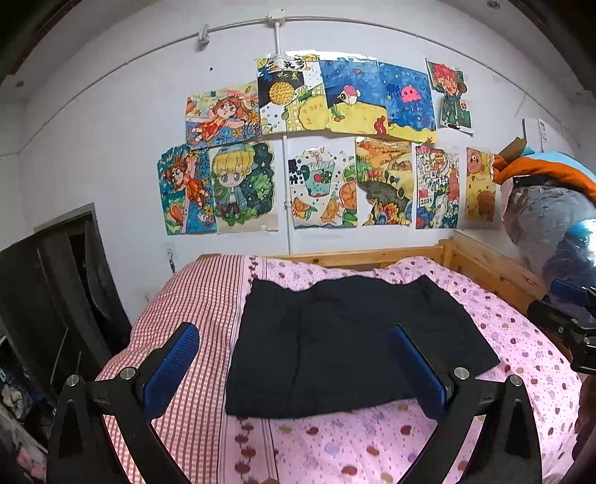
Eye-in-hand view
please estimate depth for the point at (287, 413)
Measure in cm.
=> roughly 28.5 cm
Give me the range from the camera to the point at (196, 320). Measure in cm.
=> roughly 42.5 cm
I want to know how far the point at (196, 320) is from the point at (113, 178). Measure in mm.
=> roughly 933 mm
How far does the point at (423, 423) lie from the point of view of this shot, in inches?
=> roughly 9.7 in
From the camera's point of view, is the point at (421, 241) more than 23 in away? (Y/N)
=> Y
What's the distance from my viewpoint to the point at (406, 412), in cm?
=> roughly 27.9 cm
